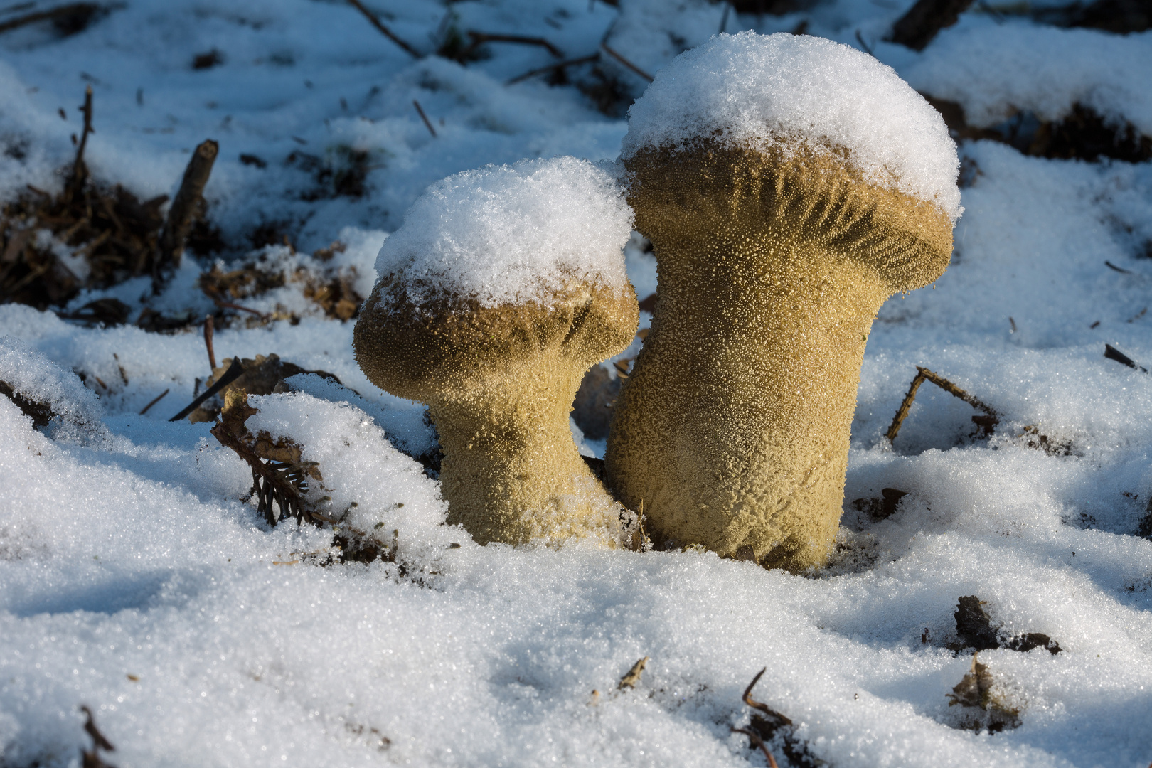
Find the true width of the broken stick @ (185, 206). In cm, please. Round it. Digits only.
1

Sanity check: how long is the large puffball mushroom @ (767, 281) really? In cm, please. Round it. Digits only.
10

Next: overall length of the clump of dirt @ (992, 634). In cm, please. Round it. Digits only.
2

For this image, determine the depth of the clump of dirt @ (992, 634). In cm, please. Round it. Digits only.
20

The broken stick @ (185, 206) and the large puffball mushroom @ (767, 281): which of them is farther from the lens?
broken stick

